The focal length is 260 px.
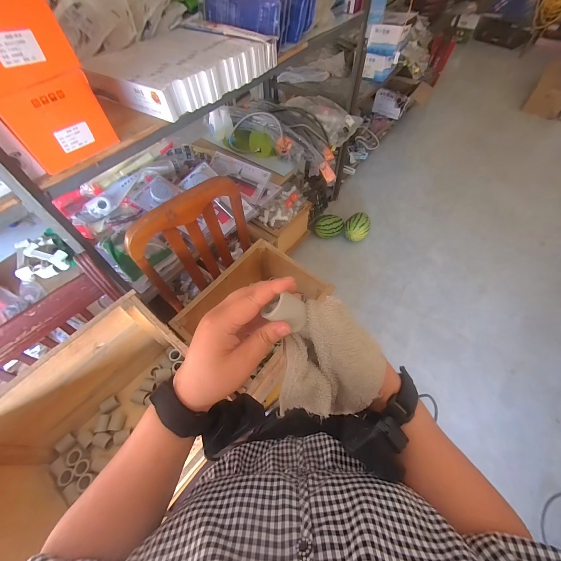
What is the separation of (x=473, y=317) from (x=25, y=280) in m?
2.100

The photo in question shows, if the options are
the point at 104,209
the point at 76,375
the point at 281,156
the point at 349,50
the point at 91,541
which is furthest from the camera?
the point at 349,50

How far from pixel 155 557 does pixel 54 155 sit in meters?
0.684

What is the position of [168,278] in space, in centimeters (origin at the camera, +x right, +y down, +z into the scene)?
(-43.2, -0.7, 101.5)

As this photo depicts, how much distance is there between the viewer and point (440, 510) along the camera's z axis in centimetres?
23.5

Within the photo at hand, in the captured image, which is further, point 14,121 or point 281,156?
point 281,156

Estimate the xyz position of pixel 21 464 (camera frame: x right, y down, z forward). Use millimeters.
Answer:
(-553, 391, 560)

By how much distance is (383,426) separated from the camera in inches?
9.30

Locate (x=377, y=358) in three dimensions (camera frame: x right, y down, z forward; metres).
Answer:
(0.090, 0.072, 0.243)

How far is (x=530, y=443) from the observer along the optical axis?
120.3 cm

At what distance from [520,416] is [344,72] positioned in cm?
224.9

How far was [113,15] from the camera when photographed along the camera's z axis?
80.9 cm

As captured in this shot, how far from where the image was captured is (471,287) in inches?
63.13

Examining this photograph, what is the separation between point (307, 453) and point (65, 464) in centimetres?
63.8

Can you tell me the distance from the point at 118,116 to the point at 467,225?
6.684 feet

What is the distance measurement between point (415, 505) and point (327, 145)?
5.109ft

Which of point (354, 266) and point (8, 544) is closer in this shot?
point (8, 544)

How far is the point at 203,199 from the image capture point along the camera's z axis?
0.670 m

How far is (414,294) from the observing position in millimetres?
1615

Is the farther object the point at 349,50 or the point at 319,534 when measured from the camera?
the point at 349,50

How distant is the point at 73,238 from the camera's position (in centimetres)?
62.7

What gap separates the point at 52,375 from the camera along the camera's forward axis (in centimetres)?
53.7

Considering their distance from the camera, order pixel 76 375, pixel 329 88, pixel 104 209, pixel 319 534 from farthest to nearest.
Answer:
pixel 329 88 → pixel 104 209 → pixel 76 375 → pixel 319 534
